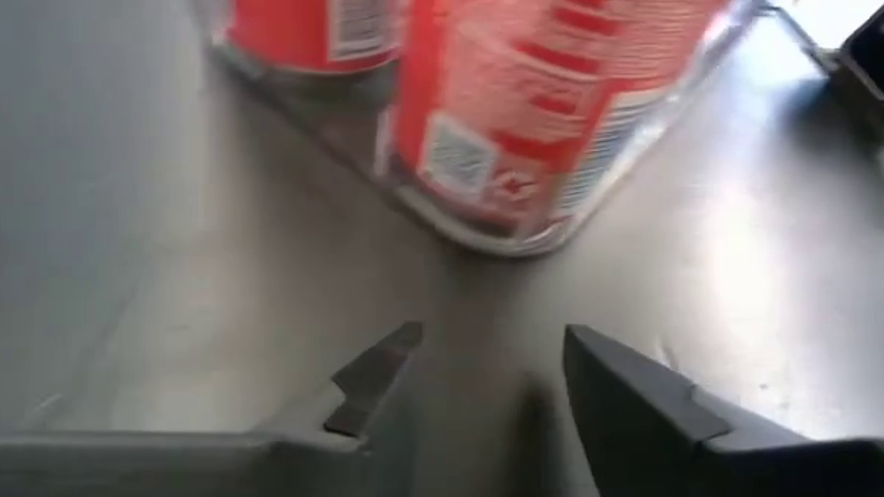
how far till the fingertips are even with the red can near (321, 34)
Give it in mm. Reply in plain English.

53mm more.

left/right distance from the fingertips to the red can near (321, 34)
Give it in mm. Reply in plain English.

48mm to the left or so.

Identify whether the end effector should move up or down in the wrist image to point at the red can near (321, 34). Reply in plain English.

Nudge it up.

